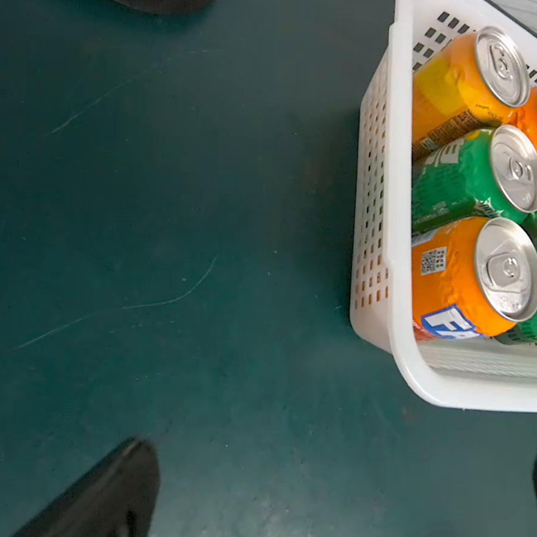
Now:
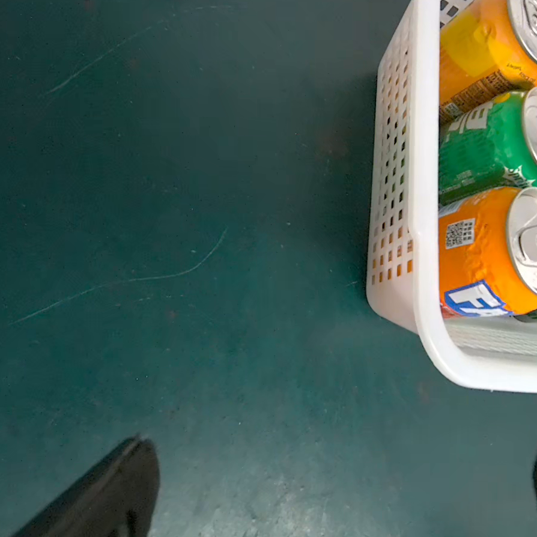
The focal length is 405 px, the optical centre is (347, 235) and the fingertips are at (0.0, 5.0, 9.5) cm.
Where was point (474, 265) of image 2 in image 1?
[446, 290]
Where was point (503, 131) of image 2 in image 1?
[472, 166]
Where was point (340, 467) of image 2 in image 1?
[325, 488]
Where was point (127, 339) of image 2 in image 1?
[119, 364]
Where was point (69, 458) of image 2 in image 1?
[61, 479]
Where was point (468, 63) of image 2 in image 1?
[441, 102]
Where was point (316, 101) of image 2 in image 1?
[302, 136]
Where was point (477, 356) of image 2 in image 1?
[451, 376]
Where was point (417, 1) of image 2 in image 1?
[392, 48]
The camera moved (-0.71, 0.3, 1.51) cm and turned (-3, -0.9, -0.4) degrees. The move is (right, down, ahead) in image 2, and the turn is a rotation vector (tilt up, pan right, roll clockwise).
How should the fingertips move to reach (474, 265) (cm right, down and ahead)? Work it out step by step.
Same point in image 1: (446, 290)
Lens distortion: small
Corrected for the turn = (446, 290) rotated by (3, 0.9, 0.4) degrees = (452, 269)
Disparity in x = 452 - 474 = -22 px
Pixels from centre = 452 - 347 = 105 px
Depth = (focal length * move right - pixels from centre * move ahead) / disparity = (405 * (-0.71) - 105 * 1.51) / (-22) = (-287.55 - 158.55) / (-22) = -446.1 / (-22) = 20.3 cm
Right of the camera = (x - centre x) * depth / focal length = (474 - 347) * 20.3 / 405 = 6.4 cm
Down from the camera = (y - centre y) * depth / focal length = (265 - 235) * 20.3 / 405 = 1.5 cm
From the fingertips = (right, down, depth) - fingertips = (6.4, 1.5, 20.3) - (0.0, 5.0, 9.5) = (6.4, -3.5, 10.8) cm
Between the fingers? no
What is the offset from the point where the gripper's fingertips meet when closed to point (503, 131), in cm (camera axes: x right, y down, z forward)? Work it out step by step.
Same point in image 1: (472, 166)
Lens distortion: small
Corrected for the turn = (472, 166) rotated by (3, 0.9, 0.4) degrees = (481, 144)
Disparity in x = 481 - 503 = -22 px
Pixels from centre = 481 - 347 = 134 px
Depth = (focal length * move right - pixels from centre * move ahead) / disparity = (405 * (-0.71) - 134 * 1.51) / (-22) = (-287.55 - 202.34) / (-22) = -489.89 / (-22) = 22.3 cm
Right of the camera ~ 8.6 cm
Down from the camera ~ -5.4 cm
From the fingertips = (right, down, depth) - fingertips = (8.6, -5.4, 22.3) - (0.0, 5.0, 9.5) = (8.6, -10.4, 12.8) cm
Between the fingers? no
